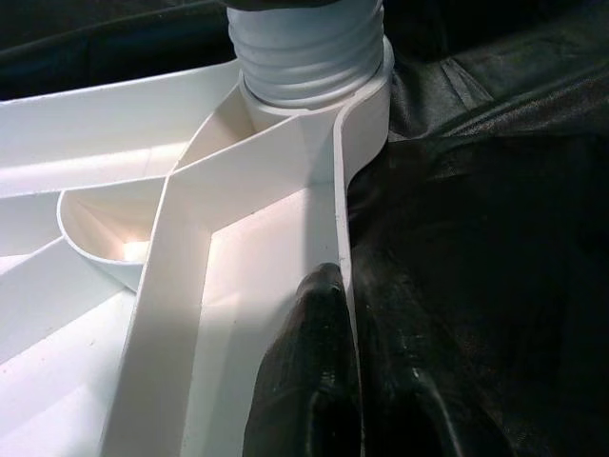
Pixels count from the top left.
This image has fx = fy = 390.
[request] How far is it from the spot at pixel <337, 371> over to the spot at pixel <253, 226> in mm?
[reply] 91 millimeters
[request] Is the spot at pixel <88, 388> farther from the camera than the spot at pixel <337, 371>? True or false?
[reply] true
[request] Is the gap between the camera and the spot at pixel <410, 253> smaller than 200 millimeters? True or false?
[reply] true
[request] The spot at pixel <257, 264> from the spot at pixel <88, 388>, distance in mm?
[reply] 64 millimeters
